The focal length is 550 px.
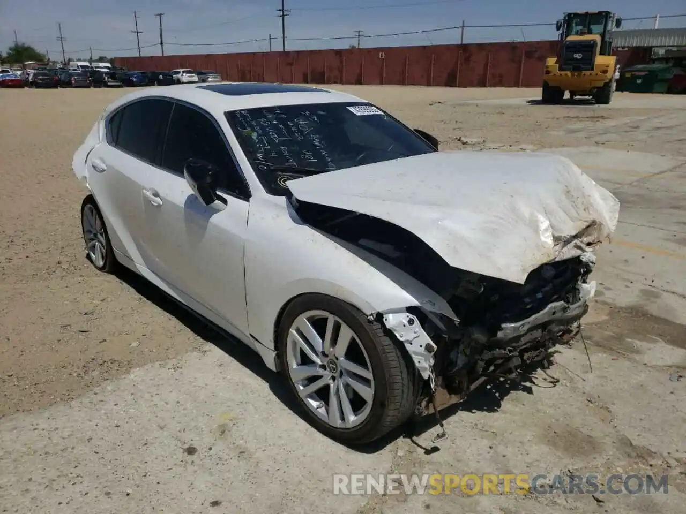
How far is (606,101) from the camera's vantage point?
22141mm

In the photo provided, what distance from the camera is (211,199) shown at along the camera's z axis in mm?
3133

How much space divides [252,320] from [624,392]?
2221 mm

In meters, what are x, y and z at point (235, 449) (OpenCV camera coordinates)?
(-0.54, 0.97, 2.77)

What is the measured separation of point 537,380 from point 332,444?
136 centimetres

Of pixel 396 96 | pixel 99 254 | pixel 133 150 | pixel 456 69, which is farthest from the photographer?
pixel 456 69

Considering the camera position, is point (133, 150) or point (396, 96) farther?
point (396, 96)

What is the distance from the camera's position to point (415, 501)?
96.7 inches

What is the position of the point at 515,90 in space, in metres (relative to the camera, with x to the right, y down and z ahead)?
(10.95, -10.58, 34.88)

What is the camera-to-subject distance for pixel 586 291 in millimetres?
2977

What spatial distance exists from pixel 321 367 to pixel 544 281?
124cm

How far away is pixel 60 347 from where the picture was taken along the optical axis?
3.71m

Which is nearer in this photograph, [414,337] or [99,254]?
[414,337]

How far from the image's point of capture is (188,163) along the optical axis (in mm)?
3135

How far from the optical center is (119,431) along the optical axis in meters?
2.89

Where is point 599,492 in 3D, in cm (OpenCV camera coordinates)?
(117, 107, 251)

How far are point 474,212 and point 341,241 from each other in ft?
2.17

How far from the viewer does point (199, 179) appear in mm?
3047

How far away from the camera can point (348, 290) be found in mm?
2508

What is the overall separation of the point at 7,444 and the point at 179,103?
91.6 inches

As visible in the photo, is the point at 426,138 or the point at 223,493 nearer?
the point at 223,493

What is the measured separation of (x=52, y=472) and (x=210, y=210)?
156 cm

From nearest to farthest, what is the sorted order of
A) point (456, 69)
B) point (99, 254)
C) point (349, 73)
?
point (99, 254), point (456, 69), point (349, 73)
